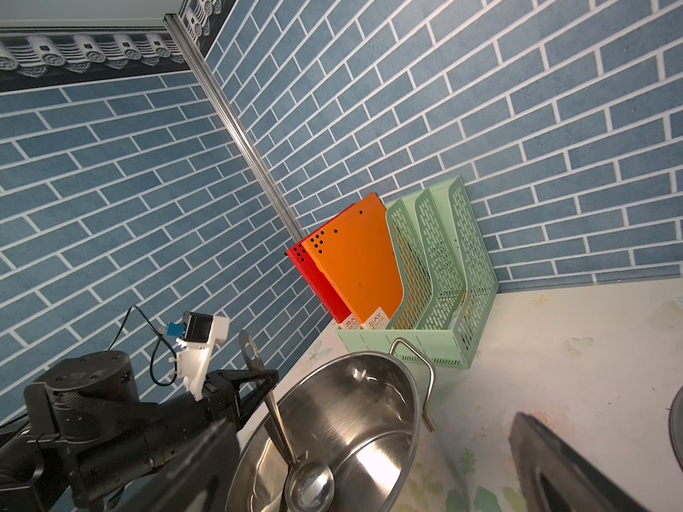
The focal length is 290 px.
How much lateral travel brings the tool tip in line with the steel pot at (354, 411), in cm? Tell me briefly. From here, 2.1 cm to the left.
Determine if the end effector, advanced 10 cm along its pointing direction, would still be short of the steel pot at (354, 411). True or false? True.
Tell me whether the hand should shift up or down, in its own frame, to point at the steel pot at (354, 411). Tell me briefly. You'd move down.
